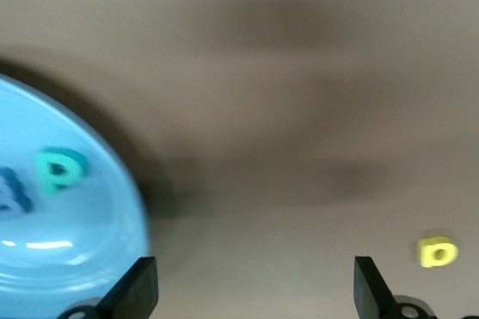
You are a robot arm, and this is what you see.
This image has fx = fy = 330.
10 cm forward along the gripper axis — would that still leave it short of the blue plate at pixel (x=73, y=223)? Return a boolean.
false

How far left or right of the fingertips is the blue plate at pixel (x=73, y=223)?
Best guess: 12.9 cm to the left.

